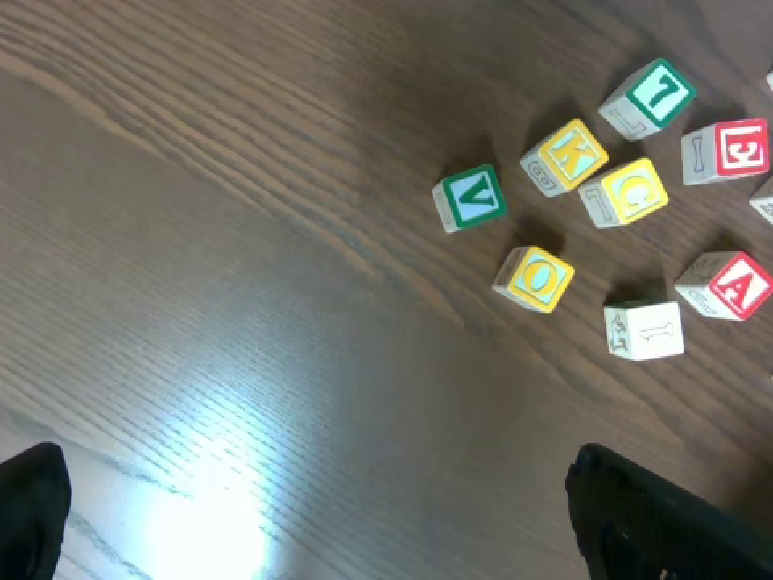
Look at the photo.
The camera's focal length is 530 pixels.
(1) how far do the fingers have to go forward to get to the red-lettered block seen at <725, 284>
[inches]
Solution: 7.7 inches.
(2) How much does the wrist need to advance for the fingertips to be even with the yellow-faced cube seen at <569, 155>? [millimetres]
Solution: 227 millimetres.
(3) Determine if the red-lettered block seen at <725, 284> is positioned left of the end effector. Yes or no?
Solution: No.
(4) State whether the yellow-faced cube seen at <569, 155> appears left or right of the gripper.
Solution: Right.
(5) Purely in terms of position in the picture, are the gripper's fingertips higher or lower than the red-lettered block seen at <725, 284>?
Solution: Lower.
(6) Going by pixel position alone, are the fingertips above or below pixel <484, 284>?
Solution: Below.
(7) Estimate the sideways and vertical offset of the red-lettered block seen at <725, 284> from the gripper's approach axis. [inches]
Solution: Right: 9.2 inches, then down: 2.1 inches.
